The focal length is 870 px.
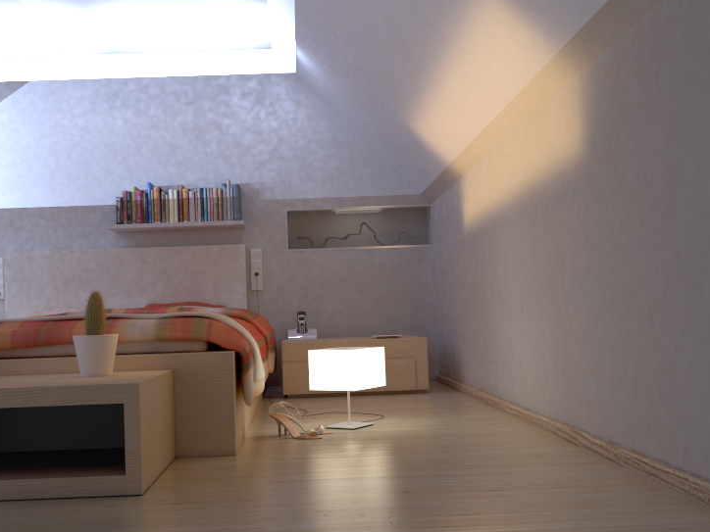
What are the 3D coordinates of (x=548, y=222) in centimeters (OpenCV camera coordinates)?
(73, -16, 331)

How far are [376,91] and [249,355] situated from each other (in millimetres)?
2317

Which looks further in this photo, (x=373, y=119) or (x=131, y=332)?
(x=373, y=119)

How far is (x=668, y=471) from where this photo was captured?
226 centimetres

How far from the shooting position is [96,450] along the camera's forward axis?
9.29 feet

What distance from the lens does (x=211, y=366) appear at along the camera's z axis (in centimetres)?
300

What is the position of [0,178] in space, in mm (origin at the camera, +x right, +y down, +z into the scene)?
(-2475, -610, 5975)

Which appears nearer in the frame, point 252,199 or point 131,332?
point 131,332

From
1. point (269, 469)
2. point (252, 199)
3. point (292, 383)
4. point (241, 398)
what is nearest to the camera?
point (269, 469)

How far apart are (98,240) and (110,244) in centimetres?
9

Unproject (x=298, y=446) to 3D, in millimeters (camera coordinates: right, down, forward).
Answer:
(-206, 659, 3165)

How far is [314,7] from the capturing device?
15.0 feet

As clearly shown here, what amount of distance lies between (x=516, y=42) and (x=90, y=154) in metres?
3.81

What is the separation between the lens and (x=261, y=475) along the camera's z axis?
259 centimetres

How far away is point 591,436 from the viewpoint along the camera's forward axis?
9.39 feet

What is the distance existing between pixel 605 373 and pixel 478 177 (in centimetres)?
197

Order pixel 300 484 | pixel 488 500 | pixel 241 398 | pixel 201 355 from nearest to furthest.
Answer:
pixel 488 500 < pixel 300 484 < pixel 201 355 < pixel 241 398

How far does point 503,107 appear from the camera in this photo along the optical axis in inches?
144

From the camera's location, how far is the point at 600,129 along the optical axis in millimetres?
2727

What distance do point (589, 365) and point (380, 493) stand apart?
975 millimetres

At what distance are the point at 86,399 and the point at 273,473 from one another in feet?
2.02

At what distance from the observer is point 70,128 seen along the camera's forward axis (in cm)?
603

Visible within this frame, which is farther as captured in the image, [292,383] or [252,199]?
[252,199]
